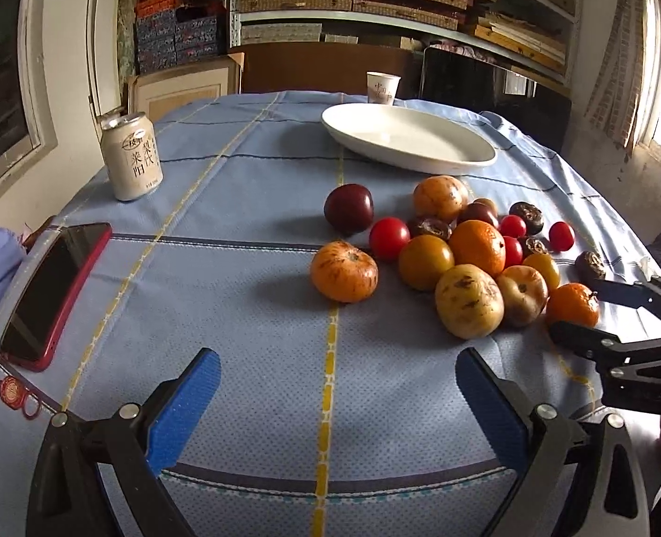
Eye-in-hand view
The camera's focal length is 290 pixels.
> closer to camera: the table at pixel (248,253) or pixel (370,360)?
Closer: pixel (370,360)
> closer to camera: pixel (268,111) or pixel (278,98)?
Closer: pixel (268,111)
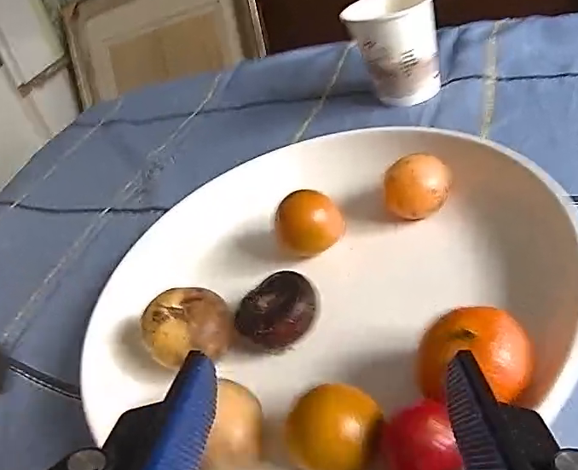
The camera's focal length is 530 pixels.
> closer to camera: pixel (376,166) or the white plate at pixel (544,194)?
Closer: the white plate at pixel (544,194)
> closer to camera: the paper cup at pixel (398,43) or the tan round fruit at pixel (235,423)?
Closer: the tan round fruit
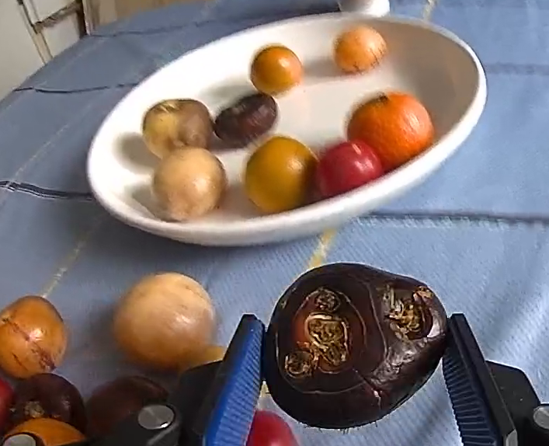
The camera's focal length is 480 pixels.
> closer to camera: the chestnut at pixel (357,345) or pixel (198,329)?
Closer: the chestnut at pixel (357,345)
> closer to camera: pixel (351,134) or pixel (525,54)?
Closer: pixel (351,134)
